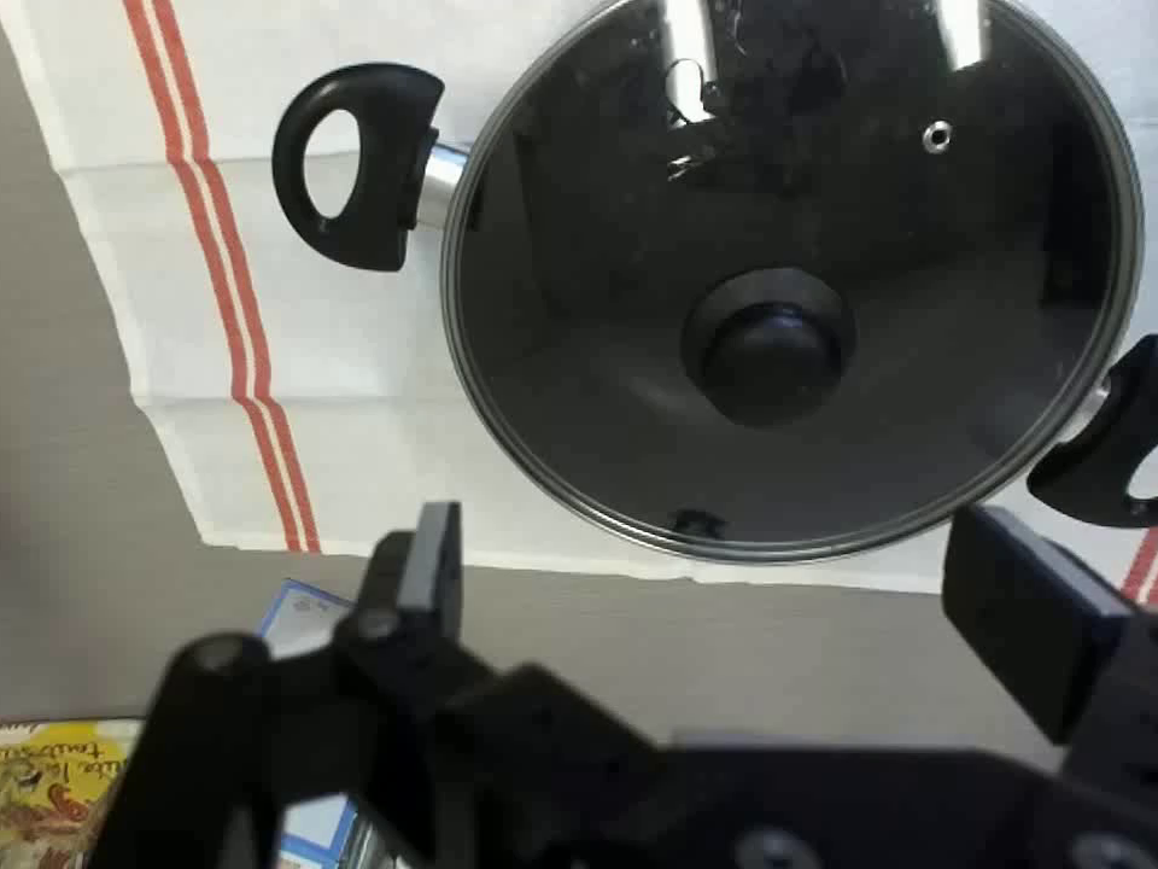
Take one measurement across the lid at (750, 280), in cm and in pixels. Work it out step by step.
Real size: about 24.7 cm
Endpoints: (445, 280), (1134, 280)
Size in pixels = 1134 - 445 = 689 px
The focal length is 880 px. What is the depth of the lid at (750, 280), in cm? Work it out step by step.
Depth = focal length * real size / size in pixels = 880 * 24.7 / 689 = 31.5 cm
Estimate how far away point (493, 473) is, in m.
0.54
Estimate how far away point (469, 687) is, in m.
0.10
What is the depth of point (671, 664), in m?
0.60
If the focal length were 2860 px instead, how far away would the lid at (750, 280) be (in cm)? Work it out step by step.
Depth = focal length * real size / size in pixels = 2860 * 24.7 / 689 = 102.5 cm
